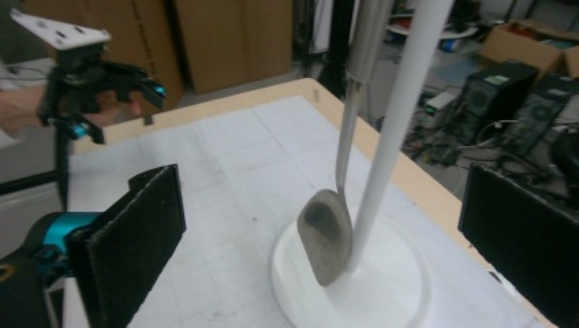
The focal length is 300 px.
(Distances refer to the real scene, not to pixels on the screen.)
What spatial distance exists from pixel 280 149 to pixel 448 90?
1977 millimetres

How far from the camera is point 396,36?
8.992 feet

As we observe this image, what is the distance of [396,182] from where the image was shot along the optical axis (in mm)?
530

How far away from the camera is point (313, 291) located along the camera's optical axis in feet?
1.208

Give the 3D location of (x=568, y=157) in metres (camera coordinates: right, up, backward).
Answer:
(0.857, 0.017, -0.905)

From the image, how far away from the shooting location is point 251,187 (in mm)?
510

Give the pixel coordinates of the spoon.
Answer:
(325, 237)

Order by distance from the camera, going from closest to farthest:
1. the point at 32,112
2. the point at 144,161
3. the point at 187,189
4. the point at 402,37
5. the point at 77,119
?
1. the point at 77,119
2. the point at 32,112
3. the point at 187,189
4. the point at 144,161
5. the point at 402,37

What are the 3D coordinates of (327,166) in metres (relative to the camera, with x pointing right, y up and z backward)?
(0.070, -0.005, -0.553)

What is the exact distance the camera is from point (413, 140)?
5.464 ft

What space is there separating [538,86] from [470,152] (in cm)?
42.6

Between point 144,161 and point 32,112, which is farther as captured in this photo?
point 144,161

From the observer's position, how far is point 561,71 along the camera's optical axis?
6.118 ft

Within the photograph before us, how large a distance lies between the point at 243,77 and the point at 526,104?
1659 millimetres

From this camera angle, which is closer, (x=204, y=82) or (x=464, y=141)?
(x=464, y=141)

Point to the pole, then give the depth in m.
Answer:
[398,137], 0.236 m

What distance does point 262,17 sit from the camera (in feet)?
6.319

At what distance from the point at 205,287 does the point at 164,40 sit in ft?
5.577

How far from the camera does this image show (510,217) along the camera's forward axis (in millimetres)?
76
